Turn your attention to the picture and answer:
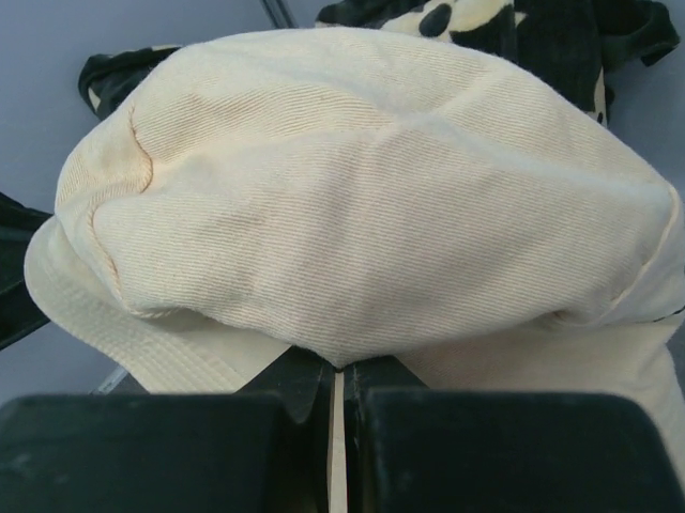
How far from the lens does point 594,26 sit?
0.378 metres

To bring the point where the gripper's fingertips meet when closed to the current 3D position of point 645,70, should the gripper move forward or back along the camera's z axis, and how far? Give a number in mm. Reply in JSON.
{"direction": "forward", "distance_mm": 311}

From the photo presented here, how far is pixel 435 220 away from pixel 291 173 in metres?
0.030

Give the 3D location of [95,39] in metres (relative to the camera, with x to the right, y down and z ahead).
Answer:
(-0.322, -0.285, 0.606)

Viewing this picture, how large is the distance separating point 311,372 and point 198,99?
65 millimetres

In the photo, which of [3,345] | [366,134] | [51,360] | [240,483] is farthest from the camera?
[51,360]

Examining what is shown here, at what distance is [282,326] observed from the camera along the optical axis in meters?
0.093

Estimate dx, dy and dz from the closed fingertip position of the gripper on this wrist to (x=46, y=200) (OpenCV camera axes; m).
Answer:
(-0.401, -0.096, 0.481)

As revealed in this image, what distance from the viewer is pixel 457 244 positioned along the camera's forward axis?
9.5 centimetres

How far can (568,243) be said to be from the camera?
3.94 inches

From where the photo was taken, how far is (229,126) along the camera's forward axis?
103 millimetres

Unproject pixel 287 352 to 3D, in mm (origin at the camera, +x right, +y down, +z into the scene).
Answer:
(-12, 21, 102)

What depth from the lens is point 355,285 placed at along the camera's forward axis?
0.301ft

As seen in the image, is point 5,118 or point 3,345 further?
point 5,118

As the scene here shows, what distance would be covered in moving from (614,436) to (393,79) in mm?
89

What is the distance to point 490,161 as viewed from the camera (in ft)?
0.315

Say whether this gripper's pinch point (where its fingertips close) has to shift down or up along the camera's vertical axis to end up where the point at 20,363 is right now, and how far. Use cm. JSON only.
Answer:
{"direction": "down", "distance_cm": 14.1}

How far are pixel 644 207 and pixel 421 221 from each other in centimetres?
5.6

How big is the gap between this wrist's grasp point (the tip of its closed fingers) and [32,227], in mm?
230

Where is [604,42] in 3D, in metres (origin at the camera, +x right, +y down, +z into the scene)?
(0.227, -0.186, 0.396)

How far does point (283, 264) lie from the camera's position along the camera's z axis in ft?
0.300

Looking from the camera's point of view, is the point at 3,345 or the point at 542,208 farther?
the point at 3,345

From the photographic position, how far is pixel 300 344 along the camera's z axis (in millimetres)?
95

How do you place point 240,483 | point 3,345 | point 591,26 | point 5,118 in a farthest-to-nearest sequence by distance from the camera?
point 5,118 > point 591,26 > point 3,345 > point 240,483

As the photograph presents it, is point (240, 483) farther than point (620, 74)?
No

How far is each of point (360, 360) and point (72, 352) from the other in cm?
78.4

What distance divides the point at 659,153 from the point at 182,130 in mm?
580
